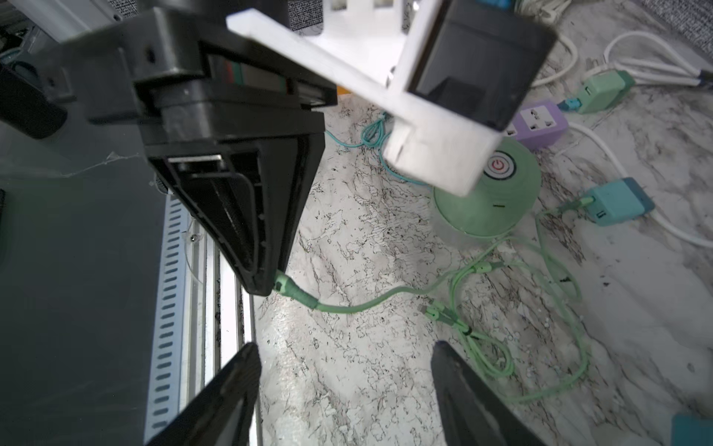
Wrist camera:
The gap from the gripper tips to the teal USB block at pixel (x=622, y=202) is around 365 millimeters.
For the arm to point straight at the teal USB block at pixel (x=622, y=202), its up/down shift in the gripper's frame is 24 millimeters down.
